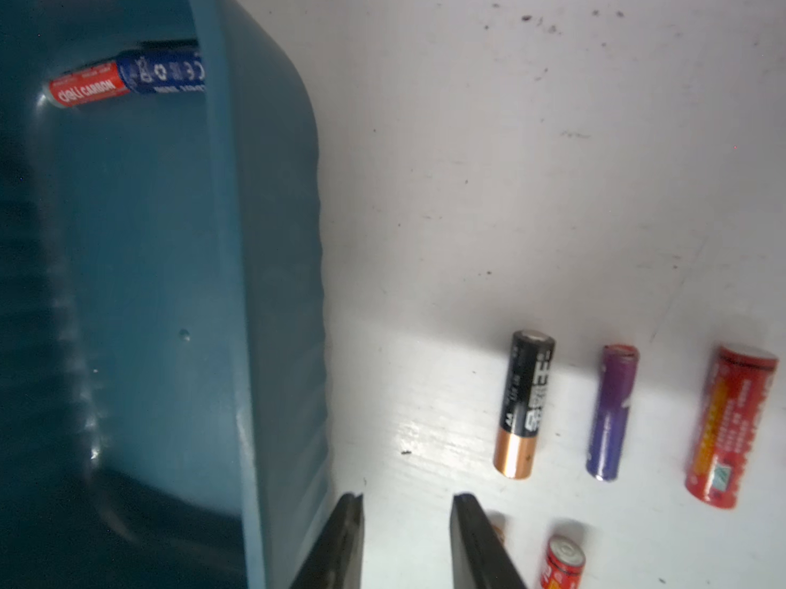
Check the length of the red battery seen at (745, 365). 5 centimetres
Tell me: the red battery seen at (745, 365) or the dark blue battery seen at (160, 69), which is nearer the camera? the red battery
